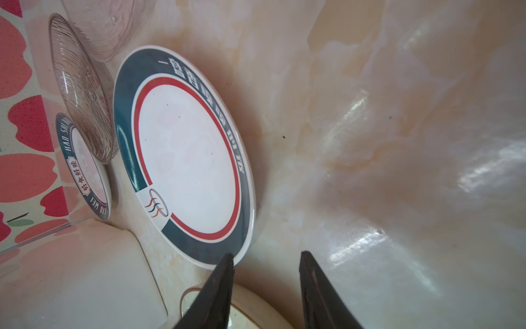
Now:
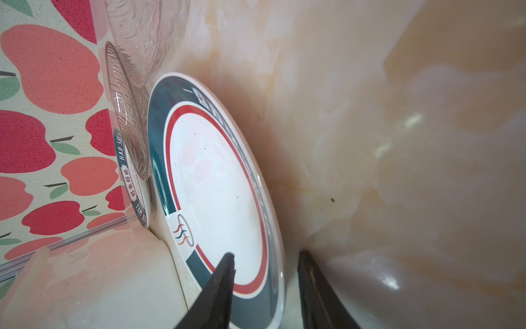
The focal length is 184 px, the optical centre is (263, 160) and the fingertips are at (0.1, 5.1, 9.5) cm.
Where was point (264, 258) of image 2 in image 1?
[237, 197]
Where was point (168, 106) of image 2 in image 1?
[138, 79]
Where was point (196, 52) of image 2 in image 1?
[166, 30]
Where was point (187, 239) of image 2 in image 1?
[161, 211]
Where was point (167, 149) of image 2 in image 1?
[136, 125]
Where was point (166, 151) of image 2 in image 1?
[135, 127]
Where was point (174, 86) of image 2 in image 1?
[147, 59]
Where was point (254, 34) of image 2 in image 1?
[221, 17]
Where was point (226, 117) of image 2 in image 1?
[204, 80]
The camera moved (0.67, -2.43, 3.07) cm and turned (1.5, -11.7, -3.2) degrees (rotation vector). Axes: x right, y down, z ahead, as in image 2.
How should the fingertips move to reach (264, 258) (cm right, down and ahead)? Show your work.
Match in image 1: (237, 197)
Lens distortion: small
Corrected for the turn = (237, 197) rotated by (-1.5, 11.7, 3.2) degrees = (273, 201)
Shift in y = 201 − 258 = -57 px
Pixels from centre = 201 − 160 = 41 px
Depth = (focal length × move down − pixels from centre × move ahead) / shift = (184 × (-2.43) − 41 × 3.07) / (-57) = (-447.12 − 125.87) / (-57) = -572.99 / (-57) = 10.1 cm
Right of the camera ≈ 0.1 cm
Down from the camera ≈ 5.1 cm
From the fingertips = (right, down, depth) − fingertips = (0.1, 5.1, 10.1) − (0.1, 5.1, 9.5) = (0.0, 0.0, 0.6) cm
Between the fingers? maybe
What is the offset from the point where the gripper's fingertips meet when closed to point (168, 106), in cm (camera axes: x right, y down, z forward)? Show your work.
Match in image 1: (138, 79)
Lens distortion: small
Corrected for the turn = (138, 79) rotated by (-1.5, 11.7, 3.2) degrees = (192, 88)
Shift in x = 192 − 168 = 24 px
Pixels from centre = 192 − 263 = -71 px
Depth = (focal length × move right − pixels from centre × move ahead) / shift = (184 × 0.67 − (-71) × 3.07) / 24 = (123.28 − (-217.97)) / 24 = 341.25 / 24 = 14.2 cm
Right of the camera ≈ -7.4 cm
Down from the camera ≈ -3.9 cm
From the fingertips = (right, down, depth) − fingertips = (-7.4, -3.9, 14.2) − (0.1, 5.1, 9.5) = (-7.5, -9.0, 4.7) cm
Between the fingers? no
